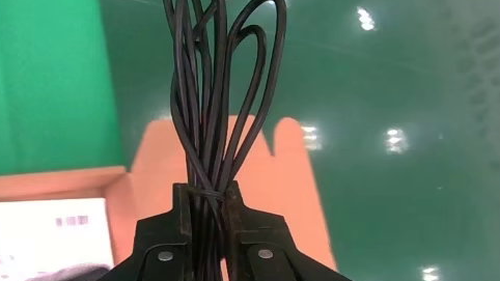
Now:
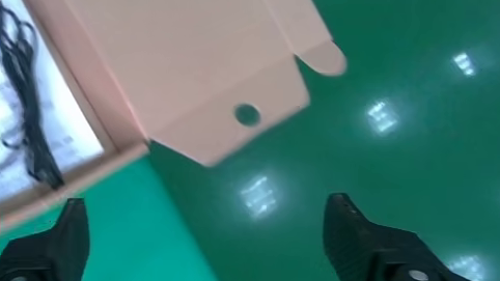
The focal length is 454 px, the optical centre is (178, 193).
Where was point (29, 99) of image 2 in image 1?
out of view
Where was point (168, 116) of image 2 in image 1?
out of view
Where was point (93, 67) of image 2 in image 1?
out of view
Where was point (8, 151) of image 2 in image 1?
out of view
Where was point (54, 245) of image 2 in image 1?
on the gripper
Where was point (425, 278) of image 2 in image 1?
on the gripper
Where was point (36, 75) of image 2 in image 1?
out of view
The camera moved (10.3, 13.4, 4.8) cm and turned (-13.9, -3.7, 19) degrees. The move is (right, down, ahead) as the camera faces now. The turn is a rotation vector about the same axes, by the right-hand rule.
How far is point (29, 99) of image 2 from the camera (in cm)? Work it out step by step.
Same point in image 1: out of view, so can't triangulate
Estimated depth ~ 37.8 cm
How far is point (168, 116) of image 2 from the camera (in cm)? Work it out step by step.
Same point in image 1: out of view, so can't triangulate
Estimated depth ~ 37.0 cm
